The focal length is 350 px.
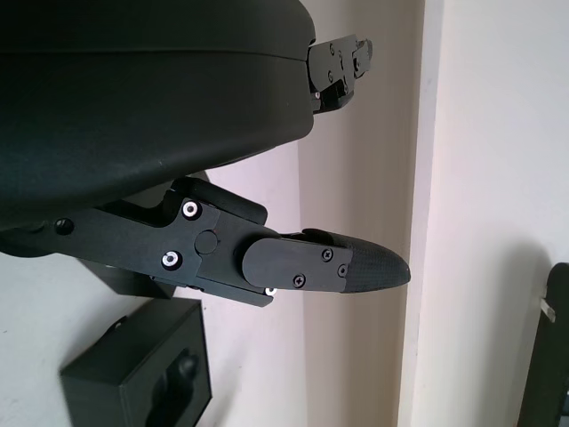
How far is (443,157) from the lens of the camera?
407mm

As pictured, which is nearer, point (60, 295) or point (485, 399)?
point (60, 295)

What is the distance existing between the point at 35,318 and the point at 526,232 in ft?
1.633

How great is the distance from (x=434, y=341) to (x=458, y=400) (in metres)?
0.108

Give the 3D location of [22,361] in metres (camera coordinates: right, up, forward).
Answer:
(-0.088, -0.050, 0.116)

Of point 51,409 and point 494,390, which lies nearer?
point 51,409

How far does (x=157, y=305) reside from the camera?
166 millimetres

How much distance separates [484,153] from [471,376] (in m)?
0.310

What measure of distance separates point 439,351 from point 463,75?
0.355 metres

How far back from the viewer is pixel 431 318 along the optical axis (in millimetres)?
461

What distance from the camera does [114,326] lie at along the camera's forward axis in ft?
0.497

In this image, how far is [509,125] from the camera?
39.8 cm

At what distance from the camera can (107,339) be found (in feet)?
0.470

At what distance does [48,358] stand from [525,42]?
0.491 m

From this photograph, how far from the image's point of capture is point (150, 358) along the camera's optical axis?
0.437 ft

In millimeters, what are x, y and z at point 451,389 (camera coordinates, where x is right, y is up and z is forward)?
(238, -250, 489)

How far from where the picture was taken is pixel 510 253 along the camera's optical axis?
1.434 feet

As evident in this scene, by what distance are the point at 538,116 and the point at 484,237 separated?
0.152 metres

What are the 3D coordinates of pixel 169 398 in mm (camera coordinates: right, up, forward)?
(-48, -79, 146)

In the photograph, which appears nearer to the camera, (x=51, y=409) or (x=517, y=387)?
(x=51, y=409)

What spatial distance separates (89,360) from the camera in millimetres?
131
